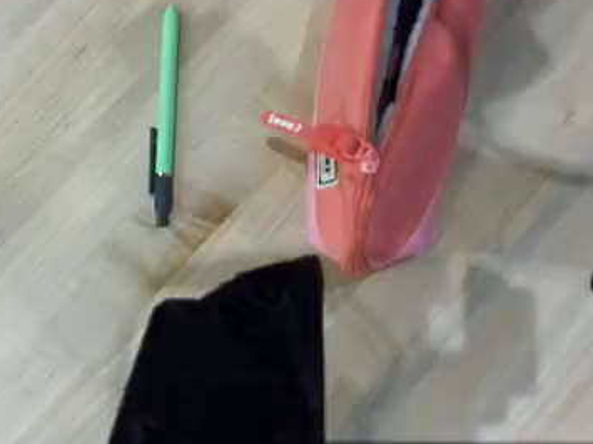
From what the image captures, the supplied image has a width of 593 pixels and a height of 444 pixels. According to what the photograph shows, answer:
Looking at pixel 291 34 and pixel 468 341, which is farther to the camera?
pixel 291 34

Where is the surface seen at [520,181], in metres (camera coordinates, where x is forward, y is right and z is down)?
(0.395, 0.148, -0.027)

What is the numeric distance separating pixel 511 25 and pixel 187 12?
0.219 m

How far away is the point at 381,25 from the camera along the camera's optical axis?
1.054ft

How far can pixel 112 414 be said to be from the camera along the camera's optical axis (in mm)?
373

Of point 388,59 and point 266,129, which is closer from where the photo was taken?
point 388,59

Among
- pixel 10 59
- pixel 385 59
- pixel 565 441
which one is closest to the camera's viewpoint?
pixel 385 59

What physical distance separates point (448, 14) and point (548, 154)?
0.420 ft

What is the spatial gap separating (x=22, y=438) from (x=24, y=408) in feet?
0.058

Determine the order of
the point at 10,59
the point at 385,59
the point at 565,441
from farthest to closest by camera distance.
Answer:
the point at 10,59 > the point at 565,441 > the point at 385,59

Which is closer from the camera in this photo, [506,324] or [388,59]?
[388,59]

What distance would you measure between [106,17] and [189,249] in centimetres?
16.5

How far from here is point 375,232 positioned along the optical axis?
1.063 ft

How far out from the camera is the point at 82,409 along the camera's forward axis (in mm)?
373

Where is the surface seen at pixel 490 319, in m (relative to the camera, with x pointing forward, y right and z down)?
(0.383, 0.124, 0.062)

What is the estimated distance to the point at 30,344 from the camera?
37.9 centimetres

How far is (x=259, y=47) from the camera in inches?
16.01

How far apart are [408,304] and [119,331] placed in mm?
181

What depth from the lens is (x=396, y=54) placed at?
32.3 cm

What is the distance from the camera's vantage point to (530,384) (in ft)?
1.238

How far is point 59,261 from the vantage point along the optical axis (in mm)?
386

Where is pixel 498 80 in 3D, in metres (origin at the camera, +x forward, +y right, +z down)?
(0.405, 0.136, -0.095)

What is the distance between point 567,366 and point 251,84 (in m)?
0.273
